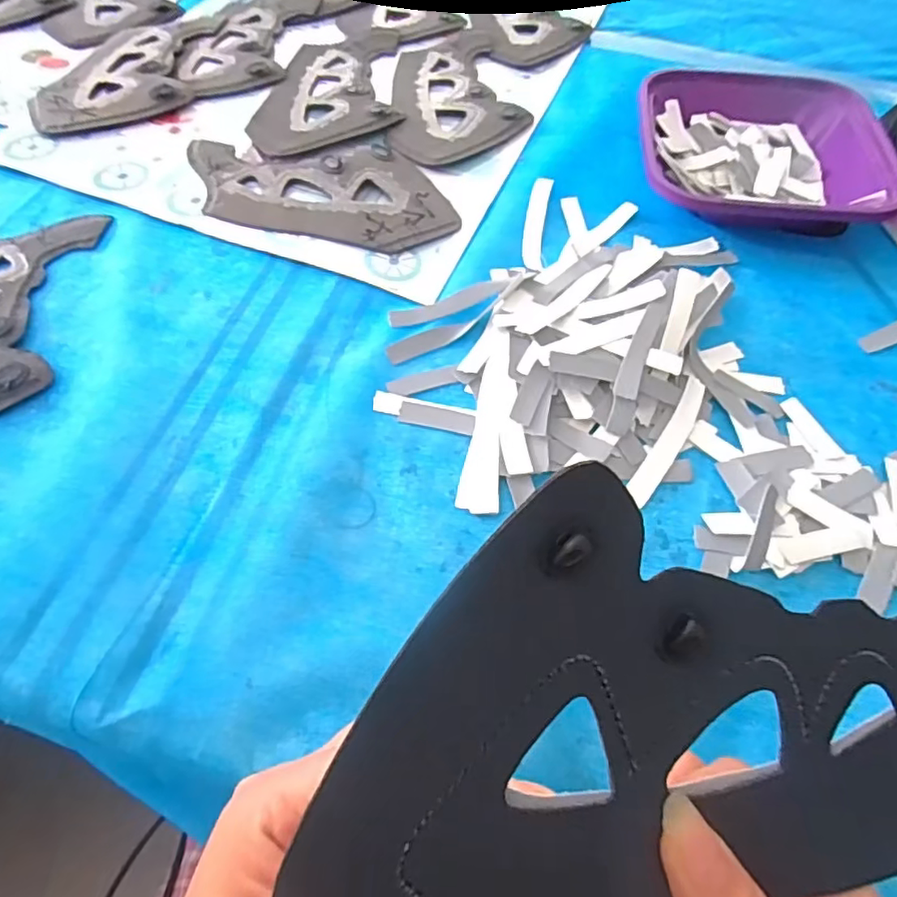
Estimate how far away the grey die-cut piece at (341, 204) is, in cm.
44.8
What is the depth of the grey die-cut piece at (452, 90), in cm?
52.6
